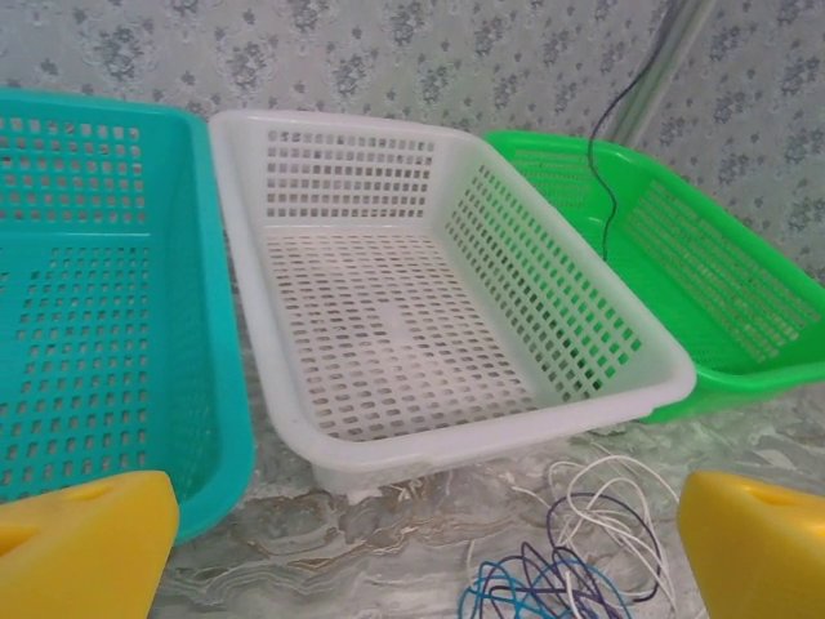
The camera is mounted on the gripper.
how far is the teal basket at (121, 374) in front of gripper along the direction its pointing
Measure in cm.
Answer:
20.3
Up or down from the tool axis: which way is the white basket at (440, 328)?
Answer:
down
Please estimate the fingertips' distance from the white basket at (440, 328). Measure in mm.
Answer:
343
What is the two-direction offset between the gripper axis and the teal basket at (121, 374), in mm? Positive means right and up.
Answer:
(-195, -105)
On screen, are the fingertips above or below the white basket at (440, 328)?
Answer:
below
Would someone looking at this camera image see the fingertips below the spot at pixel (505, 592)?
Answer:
no
